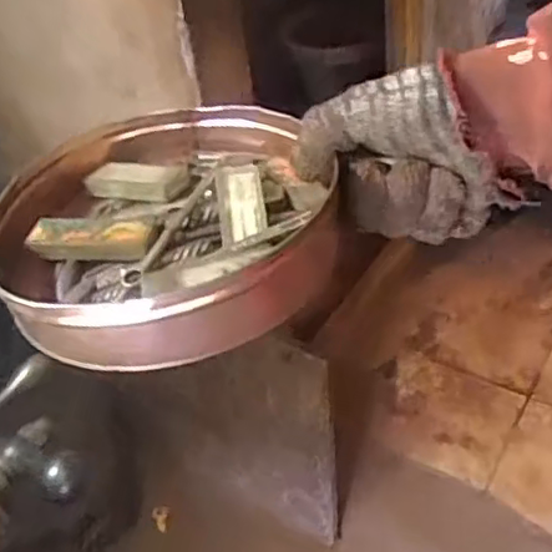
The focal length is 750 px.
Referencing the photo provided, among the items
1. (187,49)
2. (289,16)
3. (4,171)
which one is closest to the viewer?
(187,49)

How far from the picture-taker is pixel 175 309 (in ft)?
1.194

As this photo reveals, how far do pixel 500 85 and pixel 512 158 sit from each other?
0.041m

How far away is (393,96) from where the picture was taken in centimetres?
40.7

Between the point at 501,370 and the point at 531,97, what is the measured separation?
1.259 metres

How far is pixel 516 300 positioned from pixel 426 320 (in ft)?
0.758

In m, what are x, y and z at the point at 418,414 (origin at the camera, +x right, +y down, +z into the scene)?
(0.274, 0.265, 1.462)

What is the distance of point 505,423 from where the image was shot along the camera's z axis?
57.13 inches

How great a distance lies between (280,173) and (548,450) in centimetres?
112.0

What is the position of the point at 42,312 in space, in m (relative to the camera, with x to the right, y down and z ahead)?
(-0.116, 0.018, 0.374)

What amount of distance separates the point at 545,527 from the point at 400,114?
112.1 centimetres

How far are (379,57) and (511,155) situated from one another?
142.4cm

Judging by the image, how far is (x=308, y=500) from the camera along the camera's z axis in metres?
1.296

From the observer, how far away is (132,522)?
4.684 ft

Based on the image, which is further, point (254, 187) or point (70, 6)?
point (70, 6)

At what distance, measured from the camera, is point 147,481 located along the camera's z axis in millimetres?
1404

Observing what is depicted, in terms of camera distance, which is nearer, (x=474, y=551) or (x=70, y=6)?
(x=70, y=6)

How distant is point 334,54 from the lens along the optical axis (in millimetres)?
1729

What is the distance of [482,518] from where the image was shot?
4.382ft

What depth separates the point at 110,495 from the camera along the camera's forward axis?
140.7 cm

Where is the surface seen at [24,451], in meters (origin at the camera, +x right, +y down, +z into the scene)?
(-0.191, 0.133, 0.579)

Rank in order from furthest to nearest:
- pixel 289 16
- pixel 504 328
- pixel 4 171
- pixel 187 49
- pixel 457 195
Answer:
pixel 289 16, pixel 504 328, pixel 4 171, pixel 187 49, pixel 457 195

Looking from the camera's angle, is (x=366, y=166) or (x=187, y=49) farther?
(x=187, y=49)
